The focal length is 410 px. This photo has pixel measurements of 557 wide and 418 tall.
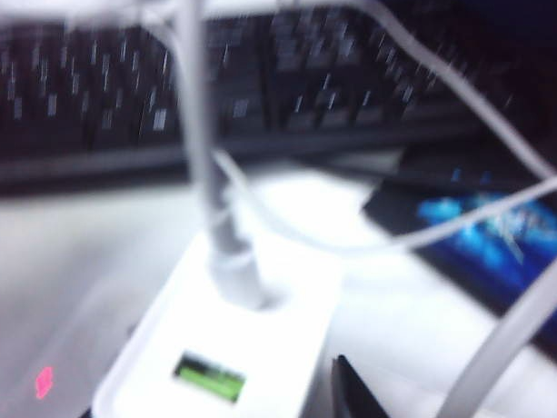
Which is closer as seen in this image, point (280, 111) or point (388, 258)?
point (388, 258)

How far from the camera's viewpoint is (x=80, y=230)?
21.5 centimetres

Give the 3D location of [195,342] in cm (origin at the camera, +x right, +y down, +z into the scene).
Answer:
(-1.6, 2.5, 7.9)

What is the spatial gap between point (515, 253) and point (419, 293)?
46 millimetres

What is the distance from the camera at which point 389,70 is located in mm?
245

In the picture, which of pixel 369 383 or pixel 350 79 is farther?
pixel 350 79

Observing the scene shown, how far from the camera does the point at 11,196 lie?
0.233 metres

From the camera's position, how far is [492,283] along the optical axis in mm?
176

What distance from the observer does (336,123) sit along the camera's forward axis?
0.729ft

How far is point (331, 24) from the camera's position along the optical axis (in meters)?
0.280

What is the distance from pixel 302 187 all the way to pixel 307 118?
3.8cm

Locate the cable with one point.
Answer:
[198,125]

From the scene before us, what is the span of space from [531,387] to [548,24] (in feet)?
0.813

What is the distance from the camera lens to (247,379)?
0.075 meters

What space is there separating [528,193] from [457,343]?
8.0cm

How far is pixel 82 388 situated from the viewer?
0.538 ft

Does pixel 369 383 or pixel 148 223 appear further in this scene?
pixel 148 223

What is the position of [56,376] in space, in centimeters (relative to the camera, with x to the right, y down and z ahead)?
(-8.9, 6.7, 16.7)

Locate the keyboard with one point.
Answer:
(213, 90)
